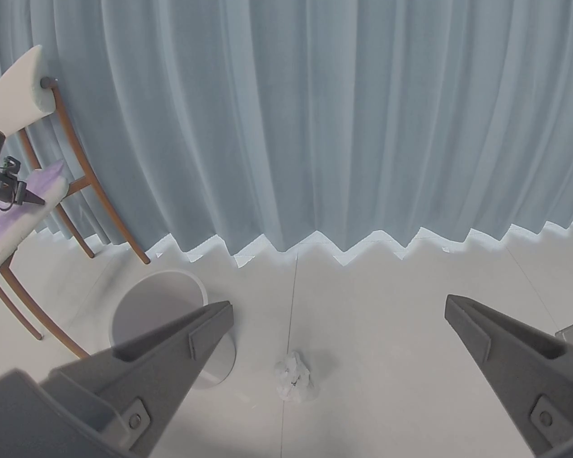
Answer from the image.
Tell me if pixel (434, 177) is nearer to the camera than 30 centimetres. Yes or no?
No

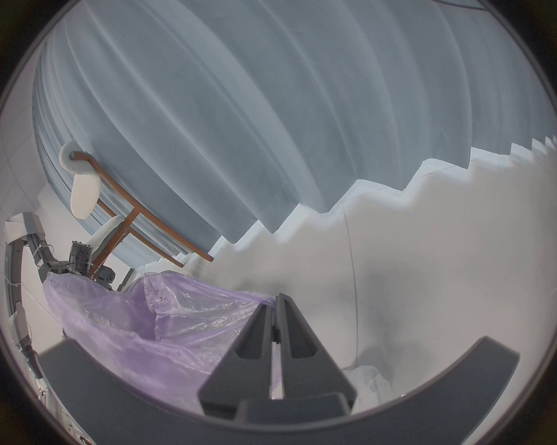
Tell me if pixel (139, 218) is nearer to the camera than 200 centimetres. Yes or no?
Yes

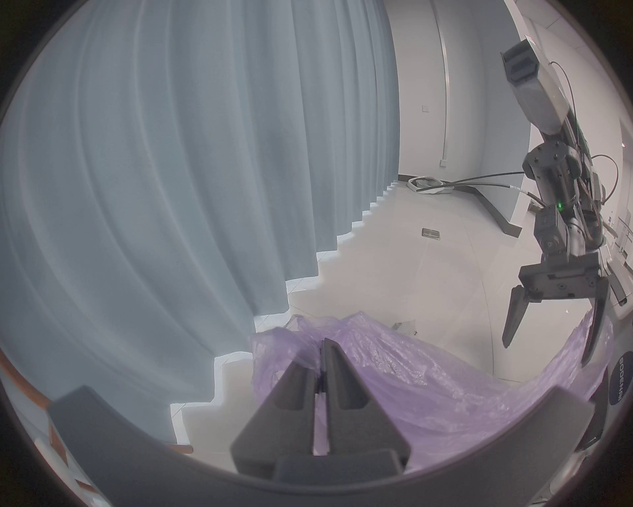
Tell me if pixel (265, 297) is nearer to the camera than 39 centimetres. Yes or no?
No

